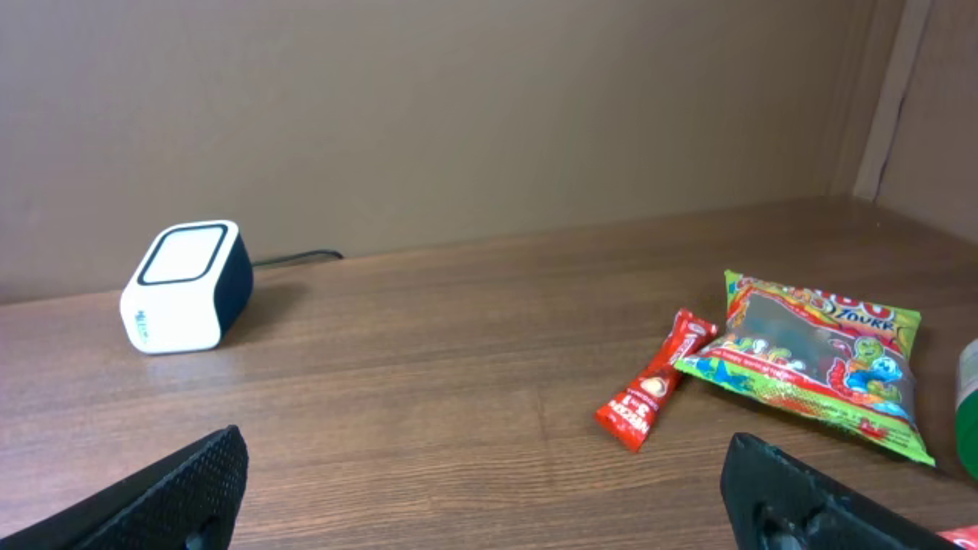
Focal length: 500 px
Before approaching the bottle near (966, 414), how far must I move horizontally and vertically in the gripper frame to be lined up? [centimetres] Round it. Right: 26 centimetres, down: 11 centimetres.
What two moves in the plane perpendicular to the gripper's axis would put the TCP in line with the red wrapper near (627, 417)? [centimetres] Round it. Right: 9 centimetres, down: 15 centimetres.
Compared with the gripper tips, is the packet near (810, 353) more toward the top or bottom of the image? Top.
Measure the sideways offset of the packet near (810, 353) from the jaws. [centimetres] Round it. Right: 22 centimetres.
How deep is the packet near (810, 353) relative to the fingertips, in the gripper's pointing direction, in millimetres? 214 millimetres.
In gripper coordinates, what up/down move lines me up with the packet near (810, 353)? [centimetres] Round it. Down: 12 centimetres.
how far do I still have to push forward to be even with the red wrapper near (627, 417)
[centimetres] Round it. 19 centimetres.
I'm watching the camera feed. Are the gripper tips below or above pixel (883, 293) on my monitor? Below.
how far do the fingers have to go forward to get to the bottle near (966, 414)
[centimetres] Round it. 14 centimetres.
